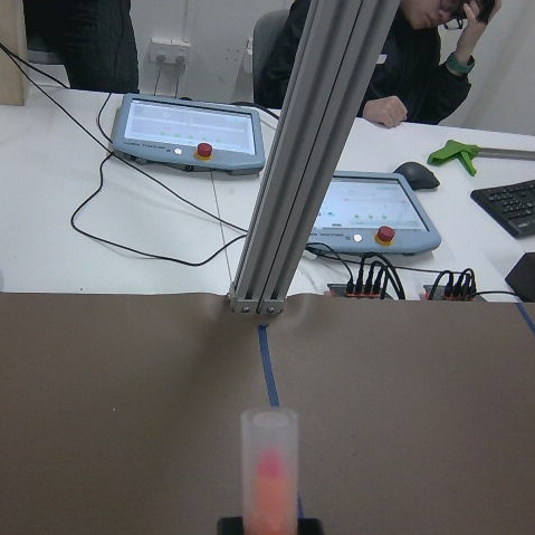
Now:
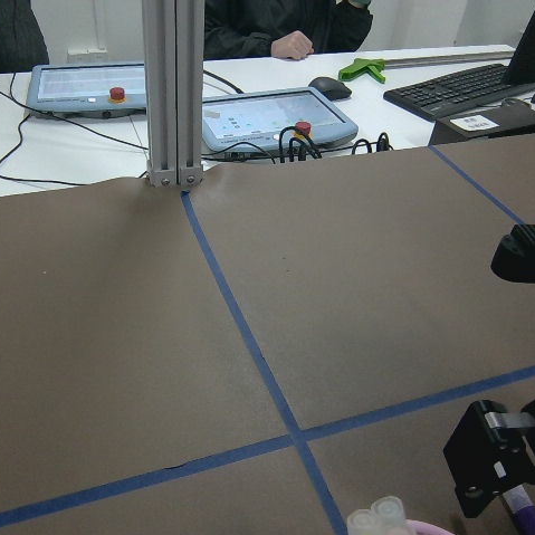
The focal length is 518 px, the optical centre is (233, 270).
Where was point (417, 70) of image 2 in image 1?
[509, 165]
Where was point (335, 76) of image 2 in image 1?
[425, 160]
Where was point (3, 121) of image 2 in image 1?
[87, 155]
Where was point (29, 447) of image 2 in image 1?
out of view
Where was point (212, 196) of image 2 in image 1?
[289, 333]
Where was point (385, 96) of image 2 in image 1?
[473, 195]
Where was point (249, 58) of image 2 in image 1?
hidden
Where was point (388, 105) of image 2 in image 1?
[474, 207]
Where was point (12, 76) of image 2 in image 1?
[101, 99]
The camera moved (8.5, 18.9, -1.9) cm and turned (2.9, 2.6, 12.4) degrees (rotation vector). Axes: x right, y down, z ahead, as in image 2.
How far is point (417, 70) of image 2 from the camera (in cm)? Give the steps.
In image 1: (509, 165)
Lens distortion: small
Corrected for the turn = (509, 165) rotated by (-2.9, -2.6, -12.4) degrees = (452, 142)
Parallax in y = 142 − 70 = 72 px
Pixels from centre = 142 − 270 = -128 px
Depth = (focal length × move down − pixels from centre × move ahead) ÷ parallax = (518 × 18.9 − (-128) × (-1.9)) ÷ 72 = (9790.2 − 243.2) ÷ 72 = 9547 ÷ 72 = 132.6 cm
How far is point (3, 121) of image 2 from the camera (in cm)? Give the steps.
In image 1: (87, 155)
Lens distortion: small
Corrected for the turn = (87, 155) rotated by (-2.9, -2.6, -12.4) degrees = (44, 217)
Parallax in y = 217 − 121 = 96 px
Pixels from centre = 217 − 270 = -53 px
Depth = (focal length × move down − pixels from centre × move ahead) ÷ parallax = (518 × 18.9 − (-53) × (-1.9)) ÷ 96 = (9790.2 − 100.7) ÷ 96 = 9689.5 ÷ 96 = 100.9 cm
